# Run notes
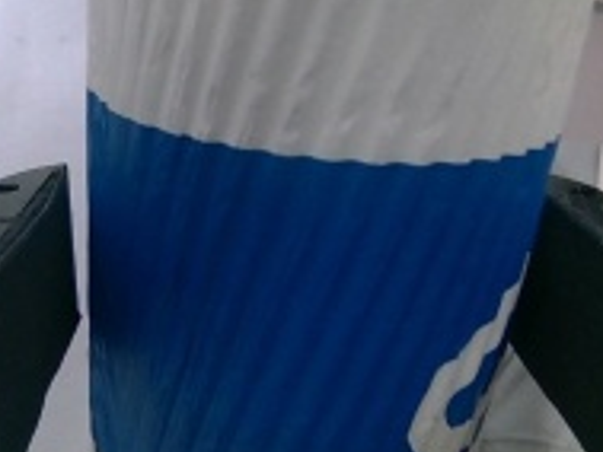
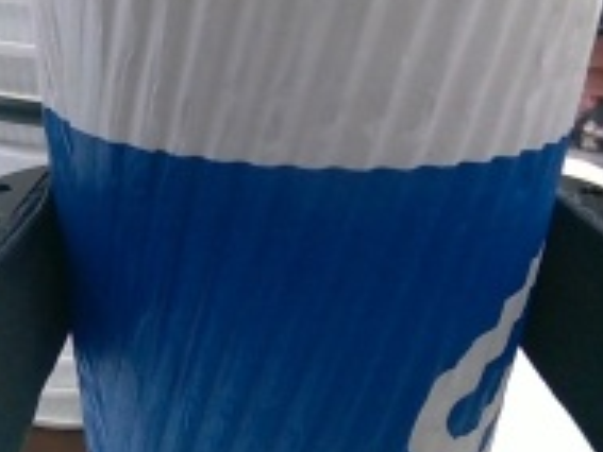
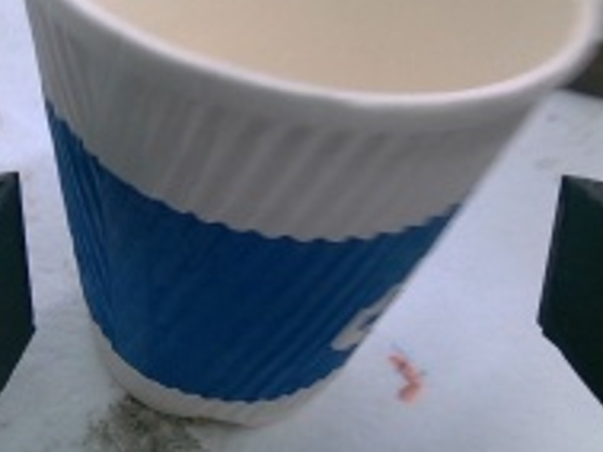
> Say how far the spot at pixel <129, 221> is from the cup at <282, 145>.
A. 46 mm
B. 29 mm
B. 29 mm
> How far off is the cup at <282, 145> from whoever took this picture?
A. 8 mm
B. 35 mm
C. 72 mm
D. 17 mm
C. 72 mm
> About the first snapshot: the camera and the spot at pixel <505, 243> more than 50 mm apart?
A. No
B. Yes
B. Yes
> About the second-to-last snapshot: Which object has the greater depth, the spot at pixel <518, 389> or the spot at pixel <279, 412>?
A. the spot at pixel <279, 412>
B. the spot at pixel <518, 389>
B. the spot at pixel <518, 389>
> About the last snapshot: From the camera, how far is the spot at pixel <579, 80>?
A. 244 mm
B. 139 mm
A. 244 mm
